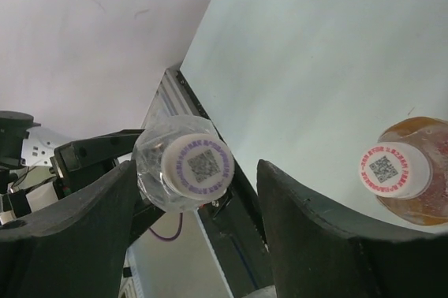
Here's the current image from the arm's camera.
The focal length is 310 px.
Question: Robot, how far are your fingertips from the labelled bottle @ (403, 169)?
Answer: Roughly 0.106 metres

